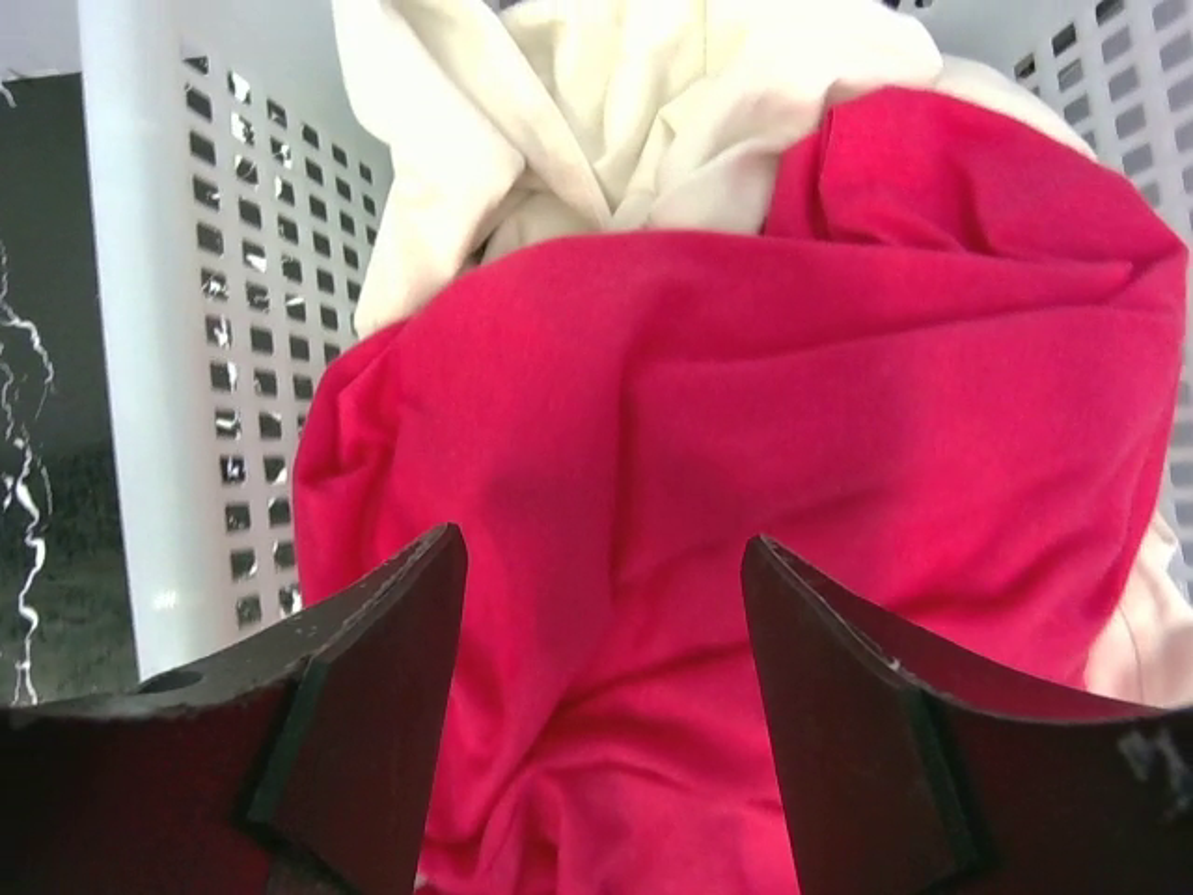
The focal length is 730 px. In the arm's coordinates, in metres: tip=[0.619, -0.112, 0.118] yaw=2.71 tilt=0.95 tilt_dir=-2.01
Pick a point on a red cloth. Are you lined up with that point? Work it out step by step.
Red cloth: pixel (914, 383)
Going straight down, the gripper lands at: (595, 548)
Offset right in the image ≈ 0.069 m
Offset up in the image ≈ 0.035 m
Image right, in the arm's axes = (cos(yaw), sin(yaw)) = (cos(2.71), sin(2.71)) = (-0.908, 0.418)
Image up, in the arm's axes = (-sin(yaw), cos(yaw)) = (-0.418, -0.908)
Move = offset right × image right + offset up × image up = 0.069 × (-0.908, 0.418) + 0.035 × (-0.418, -0.908) = (-0.077, -0.003) m
Target = tip + move = (0.619, -0.112) + (-0.077, -0.003) = (0.542, -0.115) m
Length of the move = √((-0.077)² + (-0.003)²) = 0.077 m
Lined up (within 0.02 m)? 0.077 ≥ 0.02, so no
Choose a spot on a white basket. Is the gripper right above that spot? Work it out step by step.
White basket: pixel (209, 539)
Going straight down, the gripper lands at: (595, 548)
Offset right in the image ≈ -0.079 m
Offset up in the image ≈ 0.002 m
Image right, in the arm's axes = (cos(yaw), sin(yaw)) = (cos(2.71), sin(2.71)) = (-0.908, 0.418)
Image up, in the arm's axes = (-sin(yaw), cos(yaw)) = (-0.418, -0.908)
Move = offset right × image right + offset up × image up = -0.079 × (-0.908, 0.418) + 0.002 × (-0.418, -0.908) = (0.071, -0.035) m
Target = tip + move = (0.619, -0.112) + (0.071, -0.035) = (0.690, -0.147) m
Length of the move = √(0.071² + (-0.035)²) = 0.079 m
Lined up (within 0.02 m)? 0.079 ≥ 0.02, so no
